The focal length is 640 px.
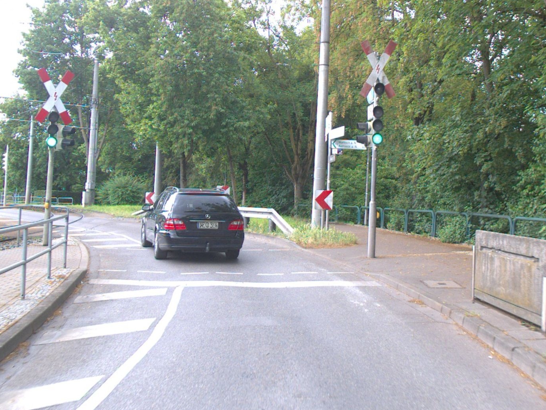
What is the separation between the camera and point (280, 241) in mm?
17681

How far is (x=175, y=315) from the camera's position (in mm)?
8003

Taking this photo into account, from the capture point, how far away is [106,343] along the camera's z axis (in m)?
6.74

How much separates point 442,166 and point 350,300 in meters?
9.70

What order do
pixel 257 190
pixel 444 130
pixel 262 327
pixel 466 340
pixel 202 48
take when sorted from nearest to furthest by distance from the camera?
pixel 466 340, pixel 262 327, pixel 444 130, pixel 202 48, pixel 257 190

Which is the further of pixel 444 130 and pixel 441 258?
pixel 444 130

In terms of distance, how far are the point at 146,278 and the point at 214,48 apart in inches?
754

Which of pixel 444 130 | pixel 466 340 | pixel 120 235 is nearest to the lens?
pixel 466 340

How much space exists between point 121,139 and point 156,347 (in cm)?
4837

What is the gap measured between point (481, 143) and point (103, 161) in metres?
46.7

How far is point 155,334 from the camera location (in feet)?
23.2

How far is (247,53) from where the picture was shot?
32.9 meters

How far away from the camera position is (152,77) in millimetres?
31150

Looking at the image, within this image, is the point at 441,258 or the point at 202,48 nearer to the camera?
the point at 441,258

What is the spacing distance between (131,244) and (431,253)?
7.79m

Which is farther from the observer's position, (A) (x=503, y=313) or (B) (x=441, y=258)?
(B) (x=441, y=258)

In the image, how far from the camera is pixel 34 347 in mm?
6462

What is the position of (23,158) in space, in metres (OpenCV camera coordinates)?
(-24.22, -4.35, 64.16)

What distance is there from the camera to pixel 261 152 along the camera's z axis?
4388 centimetres

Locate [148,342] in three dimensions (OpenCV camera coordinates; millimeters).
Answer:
(-1290, 1354, 6762)

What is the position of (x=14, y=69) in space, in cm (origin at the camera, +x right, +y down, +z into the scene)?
(-1942, -974, 4947)

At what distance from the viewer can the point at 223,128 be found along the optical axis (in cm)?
2918

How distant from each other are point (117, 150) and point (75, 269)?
1971 inches
